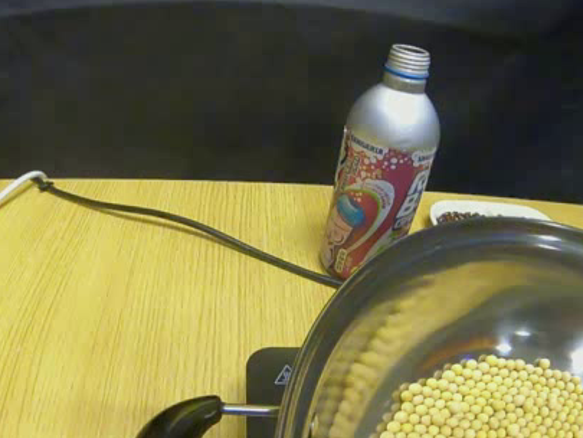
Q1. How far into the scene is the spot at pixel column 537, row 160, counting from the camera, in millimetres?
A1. 587 millimetres

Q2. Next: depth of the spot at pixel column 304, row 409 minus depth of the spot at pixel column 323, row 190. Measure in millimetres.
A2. -321 millimetres

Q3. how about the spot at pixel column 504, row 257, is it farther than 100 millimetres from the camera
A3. yes

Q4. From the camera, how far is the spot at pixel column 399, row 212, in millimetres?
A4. 300 millimetres

